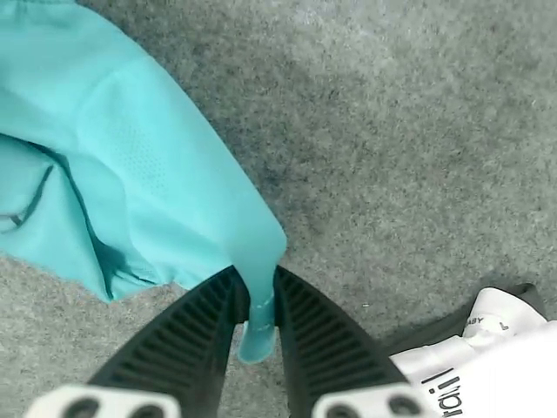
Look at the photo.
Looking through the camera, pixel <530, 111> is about 217 millimetres away.
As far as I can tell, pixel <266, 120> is 202 millimetres from the camera.
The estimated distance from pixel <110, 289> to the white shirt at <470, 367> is 189 millimetres.
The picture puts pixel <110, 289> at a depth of 196 millimetres.
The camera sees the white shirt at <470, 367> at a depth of 206 millimetres.
